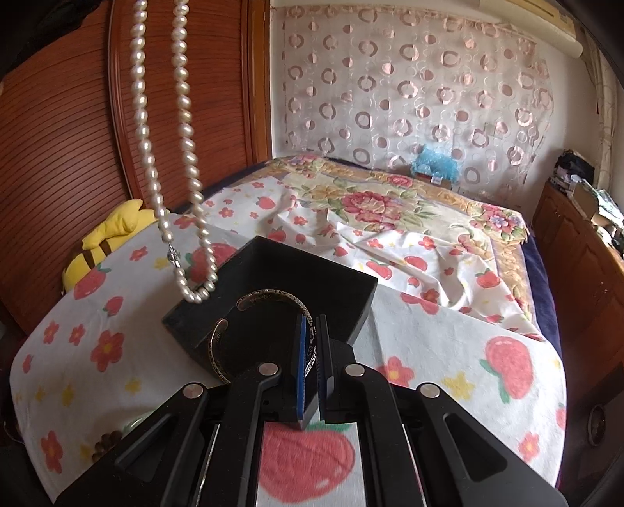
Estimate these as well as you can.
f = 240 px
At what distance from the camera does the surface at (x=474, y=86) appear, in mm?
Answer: about 1079 mm
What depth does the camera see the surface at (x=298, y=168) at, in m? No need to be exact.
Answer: about 1.21 m
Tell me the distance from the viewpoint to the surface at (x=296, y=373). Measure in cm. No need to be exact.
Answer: about 8 cm
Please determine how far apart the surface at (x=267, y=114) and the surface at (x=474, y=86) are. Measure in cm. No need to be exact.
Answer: about 182 cm
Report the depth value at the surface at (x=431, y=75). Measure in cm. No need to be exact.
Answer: about 119 cm
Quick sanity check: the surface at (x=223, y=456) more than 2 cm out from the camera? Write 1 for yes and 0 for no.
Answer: 1
